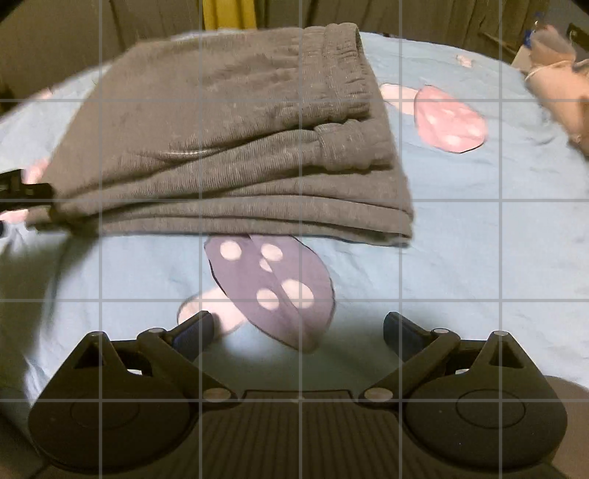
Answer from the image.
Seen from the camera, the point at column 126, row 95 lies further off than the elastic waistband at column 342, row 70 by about 5.8 centimetres.
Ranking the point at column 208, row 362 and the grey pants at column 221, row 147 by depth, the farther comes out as the grey pants at column 221, row 147.
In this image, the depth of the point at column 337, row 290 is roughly 15.6 centimetres.
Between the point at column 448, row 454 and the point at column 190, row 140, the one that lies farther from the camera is the point at column 190, row 140.
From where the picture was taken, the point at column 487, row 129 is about 23.9 centimetres away.
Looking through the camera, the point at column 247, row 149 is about 16.1 centimetres away.
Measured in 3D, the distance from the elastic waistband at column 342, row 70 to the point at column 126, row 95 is 22.6 centimetres.
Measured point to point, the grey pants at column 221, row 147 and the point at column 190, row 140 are 2.3 centimetres apart.
